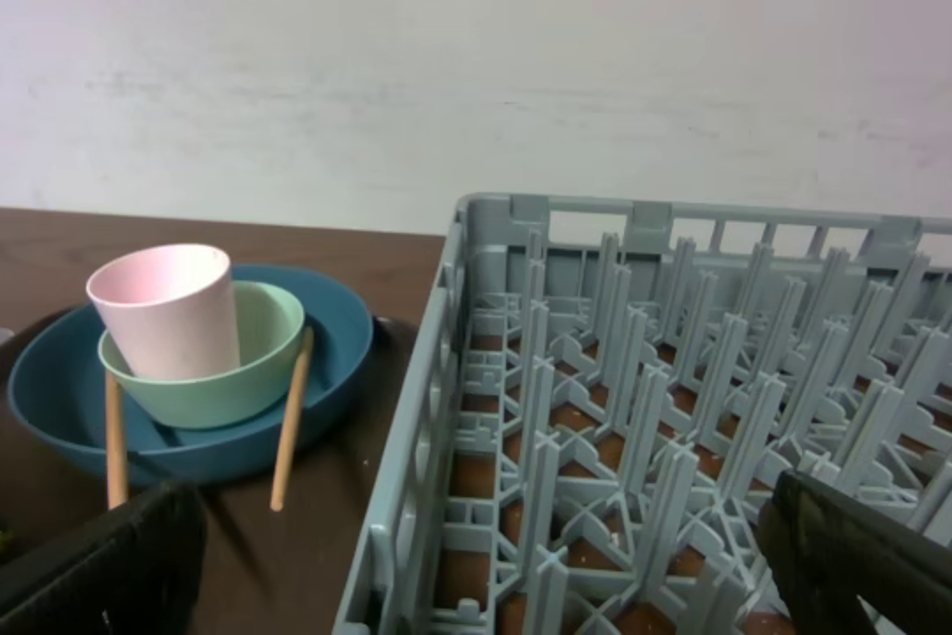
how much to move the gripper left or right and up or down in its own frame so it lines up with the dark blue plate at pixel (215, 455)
5.1 inches left, then 4.3 inches down

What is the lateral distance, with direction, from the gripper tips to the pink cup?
6.8 inches left

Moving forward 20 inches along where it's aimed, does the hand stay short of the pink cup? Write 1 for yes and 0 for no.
0

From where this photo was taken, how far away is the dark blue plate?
11.1 inches

